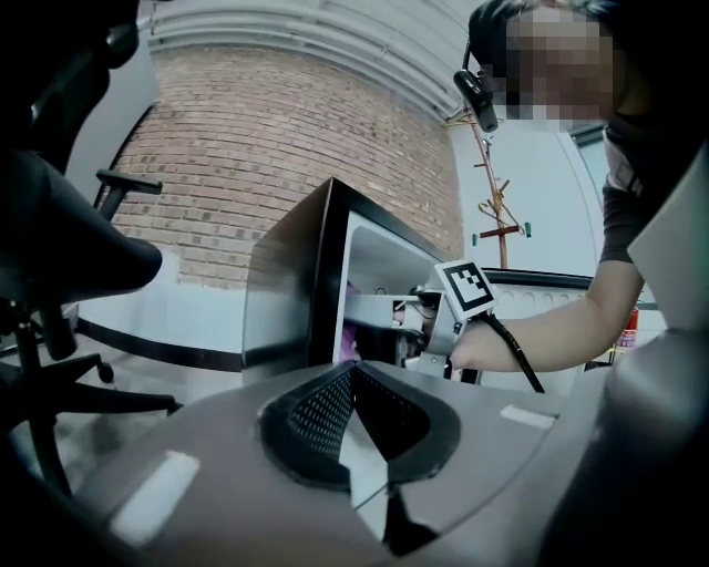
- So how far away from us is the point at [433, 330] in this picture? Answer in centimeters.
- 14.4cm from the camera.
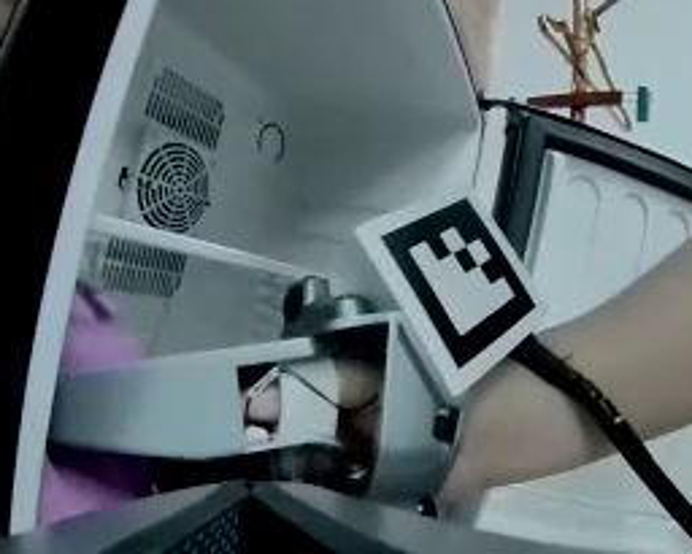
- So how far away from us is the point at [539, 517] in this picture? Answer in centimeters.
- 36.0cm from the camera.
